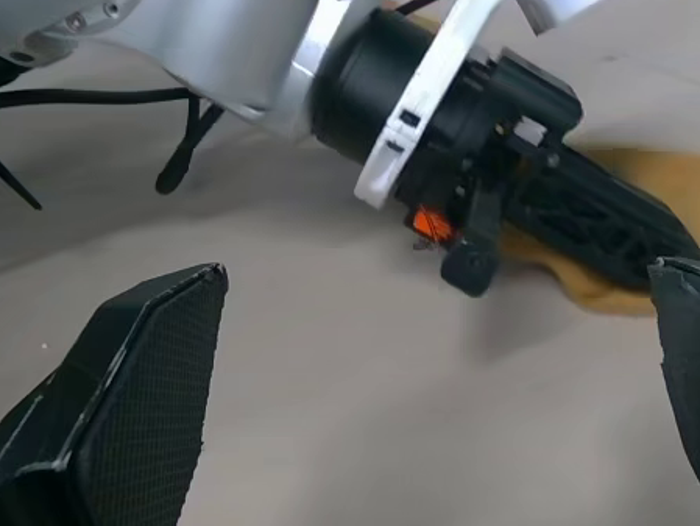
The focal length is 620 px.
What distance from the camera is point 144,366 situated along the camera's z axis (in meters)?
0.072

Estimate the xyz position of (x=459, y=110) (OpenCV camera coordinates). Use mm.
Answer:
(32, -44, 174)

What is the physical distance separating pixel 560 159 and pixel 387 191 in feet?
0.173

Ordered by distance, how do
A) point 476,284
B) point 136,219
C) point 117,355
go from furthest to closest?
point 136,219 > point 476,284 > point 117,355

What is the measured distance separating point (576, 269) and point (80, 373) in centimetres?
16.7

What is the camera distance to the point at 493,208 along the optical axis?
17.5 cm

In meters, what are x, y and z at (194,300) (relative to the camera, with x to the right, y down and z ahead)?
(-0.022, 0.005, 0.090)

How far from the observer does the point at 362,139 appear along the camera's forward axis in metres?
0.188

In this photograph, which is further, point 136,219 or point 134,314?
point 136,219

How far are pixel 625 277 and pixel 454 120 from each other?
0.073 m

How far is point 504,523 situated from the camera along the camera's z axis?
139mm

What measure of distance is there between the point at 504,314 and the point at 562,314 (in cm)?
1.8

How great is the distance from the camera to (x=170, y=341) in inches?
3.17

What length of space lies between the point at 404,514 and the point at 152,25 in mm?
151

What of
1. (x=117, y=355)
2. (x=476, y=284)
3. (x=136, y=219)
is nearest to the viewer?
(x=117, y=355)

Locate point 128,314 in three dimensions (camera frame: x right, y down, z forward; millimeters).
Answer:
(-27, 6, 76)

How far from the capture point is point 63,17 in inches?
7.05

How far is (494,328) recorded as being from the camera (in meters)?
0.194

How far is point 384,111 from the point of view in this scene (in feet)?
0.590

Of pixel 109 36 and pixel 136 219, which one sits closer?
pixel 109 36

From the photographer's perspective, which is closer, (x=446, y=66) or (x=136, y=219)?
(x=446, y=66)

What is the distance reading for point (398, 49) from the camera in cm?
17.9

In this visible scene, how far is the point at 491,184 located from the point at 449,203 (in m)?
0.015
